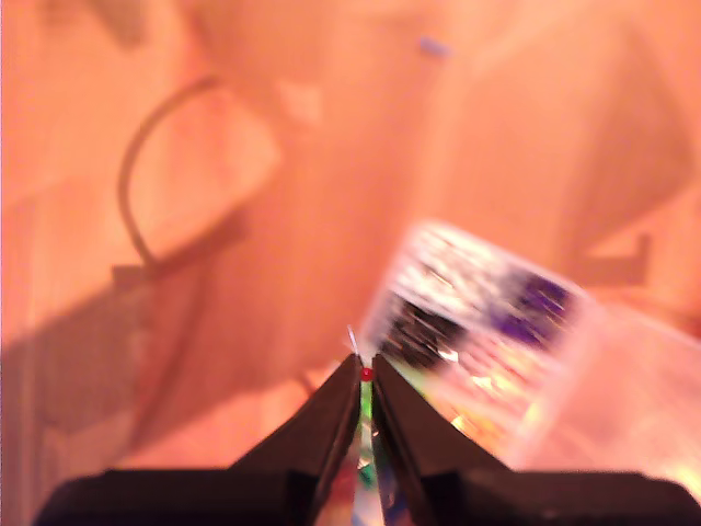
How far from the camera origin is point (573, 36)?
0.163m

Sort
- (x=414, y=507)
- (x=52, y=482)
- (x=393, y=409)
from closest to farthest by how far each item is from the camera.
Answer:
(x=414, y=507), (x=393, y=409), (x=52, y=482)

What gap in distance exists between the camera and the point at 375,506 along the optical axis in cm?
17.9

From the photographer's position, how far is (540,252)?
0.575 ft

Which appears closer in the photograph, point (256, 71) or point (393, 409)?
point (393, 409)

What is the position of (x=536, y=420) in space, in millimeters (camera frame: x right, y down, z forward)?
(61, 53, 172)

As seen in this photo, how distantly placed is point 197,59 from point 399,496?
0.466 feet

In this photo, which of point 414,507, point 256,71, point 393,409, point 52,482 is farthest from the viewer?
point 52,482

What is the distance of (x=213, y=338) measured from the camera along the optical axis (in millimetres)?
177

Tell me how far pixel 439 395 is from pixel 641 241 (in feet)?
0.293

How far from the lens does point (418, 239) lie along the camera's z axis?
0.171 metres

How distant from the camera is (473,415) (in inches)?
6.86

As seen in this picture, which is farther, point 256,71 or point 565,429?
point 565,429

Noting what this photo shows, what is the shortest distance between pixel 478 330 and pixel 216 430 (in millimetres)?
102

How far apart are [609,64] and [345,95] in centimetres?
8.8

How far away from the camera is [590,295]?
0.178m

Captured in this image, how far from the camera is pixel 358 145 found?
0.167 metres

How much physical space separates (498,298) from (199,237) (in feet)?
0.343

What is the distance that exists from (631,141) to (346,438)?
0.141 metres

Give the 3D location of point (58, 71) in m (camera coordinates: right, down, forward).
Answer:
(-0.096, -0.062, 0.160)

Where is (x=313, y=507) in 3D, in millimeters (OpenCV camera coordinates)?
(-6, 34, 71)

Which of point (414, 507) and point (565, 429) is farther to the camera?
point (565, 429)

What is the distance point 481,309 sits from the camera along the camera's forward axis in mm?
169
